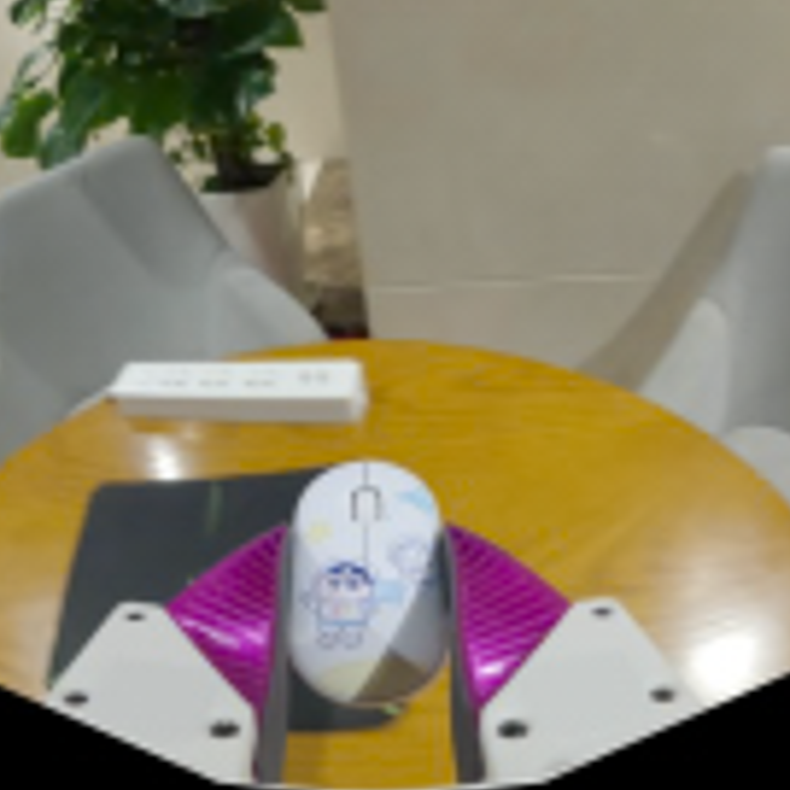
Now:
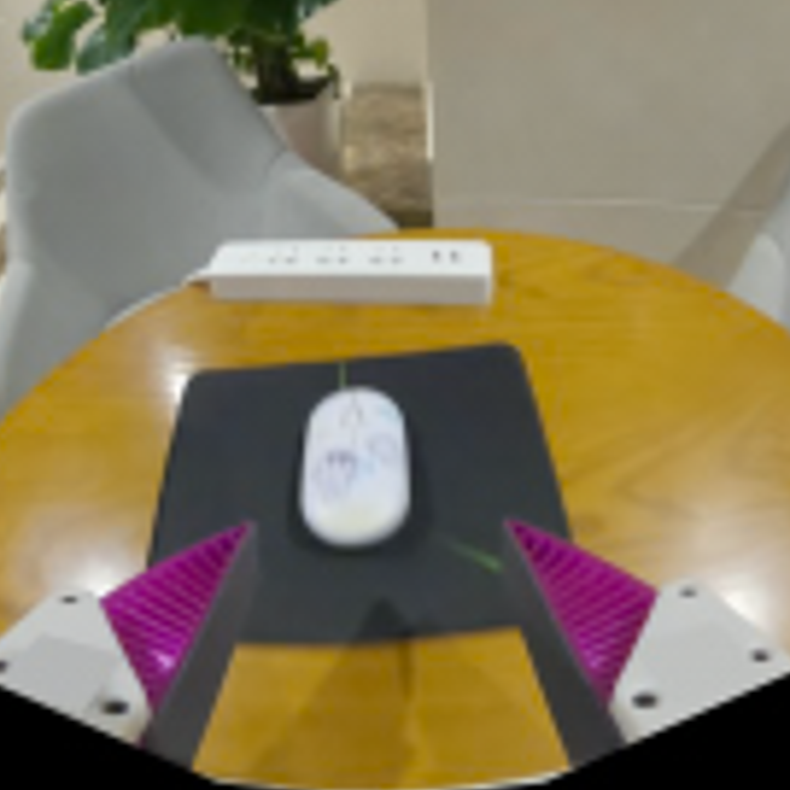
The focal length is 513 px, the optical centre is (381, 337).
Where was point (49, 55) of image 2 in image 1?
[17, 143]
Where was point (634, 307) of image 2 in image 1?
[508, 414]
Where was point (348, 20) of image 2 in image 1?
[304, 99]
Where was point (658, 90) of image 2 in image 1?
[584, 163]
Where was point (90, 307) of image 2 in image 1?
[50, 399]
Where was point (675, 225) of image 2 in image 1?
[616, 297]
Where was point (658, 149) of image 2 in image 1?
[589, 223]
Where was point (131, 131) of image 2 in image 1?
[82, 231]
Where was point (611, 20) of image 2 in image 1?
[529, 96]
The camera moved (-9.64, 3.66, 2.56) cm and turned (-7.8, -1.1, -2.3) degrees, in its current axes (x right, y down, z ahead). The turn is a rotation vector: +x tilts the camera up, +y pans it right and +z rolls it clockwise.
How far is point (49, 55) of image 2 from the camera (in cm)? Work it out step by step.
Match in image 1: (17, 143)
Lens distortion: too large to triangulate
Depth by eye ≈ 113.0 cm
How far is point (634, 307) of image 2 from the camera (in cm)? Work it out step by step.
Match in image 1: (508, 414)
Lens distortion: too large to triangulate
Depth by eye ≈ 38.2 cm
